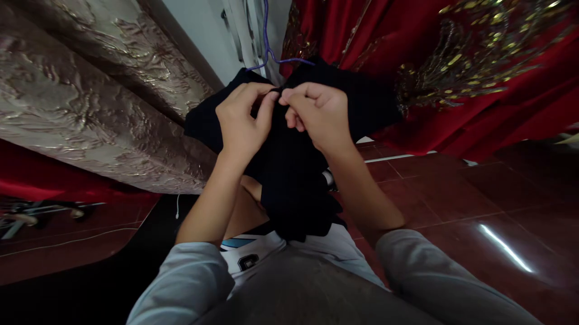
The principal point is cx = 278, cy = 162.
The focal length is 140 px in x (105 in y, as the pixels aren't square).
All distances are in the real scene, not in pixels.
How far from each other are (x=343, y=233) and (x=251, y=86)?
1.760 ft

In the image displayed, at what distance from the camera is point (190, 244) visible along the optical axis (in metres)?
0.226

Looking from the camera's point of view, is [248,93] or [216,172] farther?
[216,172]

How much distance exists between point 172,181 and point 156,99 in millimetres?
311

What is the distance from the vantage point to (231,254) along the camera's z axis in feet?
1.272

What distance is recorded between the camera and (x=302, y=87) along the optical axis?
0.179 m

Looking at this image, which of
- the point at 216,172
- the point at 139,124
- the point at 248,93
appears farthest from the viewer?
the point at 139,124

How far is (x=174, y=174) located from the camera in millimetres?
443

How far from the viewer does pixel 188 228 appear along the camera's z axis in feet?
0.768

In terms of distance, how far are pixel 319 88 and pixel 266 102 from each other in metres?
0.068

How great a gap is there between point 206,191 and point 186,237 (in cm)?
10.6

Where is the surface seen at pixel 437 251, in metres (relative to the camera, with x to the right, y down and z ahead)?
(0.214, 0.159, 0.193)

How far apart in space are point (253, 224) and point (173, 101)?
0.502 meters

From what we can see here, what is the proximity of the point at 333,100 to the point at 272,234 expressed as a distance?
19.06 inches

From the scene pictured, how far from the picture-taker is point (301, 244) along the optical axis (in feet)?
1.368

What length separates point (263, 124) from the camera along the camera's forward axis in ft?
0.630

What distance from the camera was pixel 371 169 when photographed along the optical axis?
118.4 centimetres

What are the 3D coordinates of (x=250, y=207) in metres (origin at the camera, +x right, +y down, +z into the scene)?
(-0.082, 0.184, 0.434)

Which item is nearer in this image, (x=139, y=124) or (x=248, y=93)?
(x=248, y=93)

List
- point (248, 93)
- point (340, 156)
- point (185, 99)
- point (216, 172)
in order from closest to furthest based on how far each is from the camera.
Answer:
point (248, 93) → point (340, 156) → point (216, 172) → point (185, 99)

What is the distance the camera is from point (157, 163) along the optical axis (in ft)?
1.258

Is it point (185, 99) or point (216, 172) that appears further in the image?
point (185, 99)

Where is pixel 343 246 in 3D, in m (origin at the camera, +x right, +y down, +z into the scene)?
(0.187, 0.319, 0.408)
